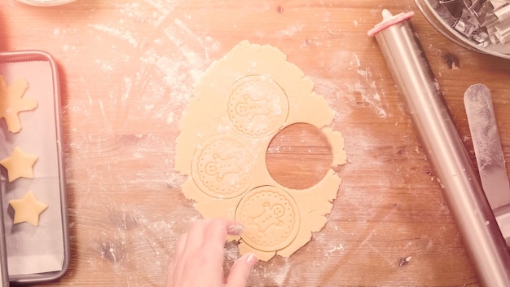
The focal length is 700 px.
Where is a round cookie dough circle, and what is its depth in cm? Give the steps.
Location: (268, 218)
Edge pixels: (255, 188), (282, 248)
Apparent span = sqrt((282 - 255)^2 + (248 - 188)^2) = 66 px
Real span: about 7.3 cm
Depth = focal length * real span / apparent span = 700 * 7.3 / 66 = 77.4 cm
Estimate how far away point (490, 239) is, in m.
0.754
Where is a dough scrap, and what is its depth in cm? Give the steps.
Location: (244, 145)
Edge pixels: (235, 46), (273, 254)
Apparent span = sqrt((273 - 235)^2 + (254 - 46)^2) = 211 px
Real span: about 24.0 cm
Depth = focal length * real span / apparent span = 700 * 24.0 / 211 = 79.6 cm
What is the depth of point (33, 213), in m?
0.789
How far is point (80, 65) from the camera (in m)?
0.806
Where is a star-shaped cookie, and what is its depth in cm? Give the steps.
Location: (28, 209)
Edge pixels: (10, 205), (45, 209)
Apparent span = sqrt((45 - 10)^2 + (209 - 205)^2) = 35 px
Real span: about 3.9 cm
Depth = focal length * real span / apparent span = 700 * 3.9 / 35 = 78.0 cm
